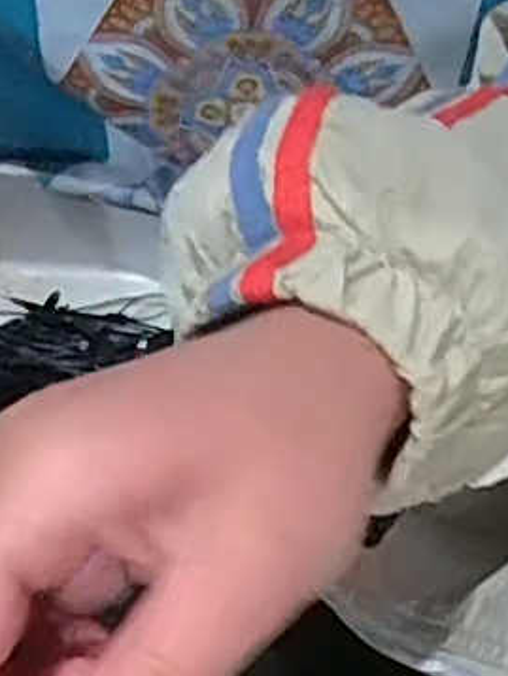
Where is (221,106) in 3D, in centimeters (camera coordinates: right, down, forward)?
(-2.5, -18.5, 83.7)

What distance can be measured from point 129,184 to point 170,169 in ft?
0.162

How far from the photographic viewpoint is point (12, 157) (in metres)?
0.964

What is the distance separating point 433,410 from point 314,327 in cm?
3.2

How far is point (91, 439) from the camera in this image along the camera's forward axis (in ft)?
0.686

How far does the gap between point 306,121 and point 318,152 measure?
1.1 centimetres

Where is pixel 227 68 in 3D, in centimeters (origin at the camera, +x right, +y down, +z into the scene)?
(-2.0, -20.7, 80.4)

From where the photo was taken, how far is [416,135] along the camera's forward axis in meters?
0.266

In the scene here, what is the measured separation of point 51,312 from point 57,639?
705 mm

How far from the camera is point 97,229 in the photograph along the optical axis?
1.034 m

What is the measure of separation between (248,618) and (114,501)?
0.033 metres

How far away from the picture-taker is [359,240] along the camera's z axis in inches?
10.31

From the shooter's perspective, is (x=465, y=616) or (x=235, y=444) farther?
(x=465, y=616)

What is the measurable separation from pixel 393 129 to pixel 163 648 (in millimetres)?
137

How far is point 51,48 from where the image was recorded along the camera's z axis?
0.785m

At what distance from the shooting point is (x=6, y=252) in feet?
3.449

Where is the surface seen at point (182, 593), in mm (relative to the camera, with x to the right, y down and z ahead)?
(-14, 47, 205)

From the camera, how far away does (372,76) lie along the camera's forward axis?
0.815 metres

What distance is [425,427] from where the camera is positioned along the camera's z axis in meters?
0.251
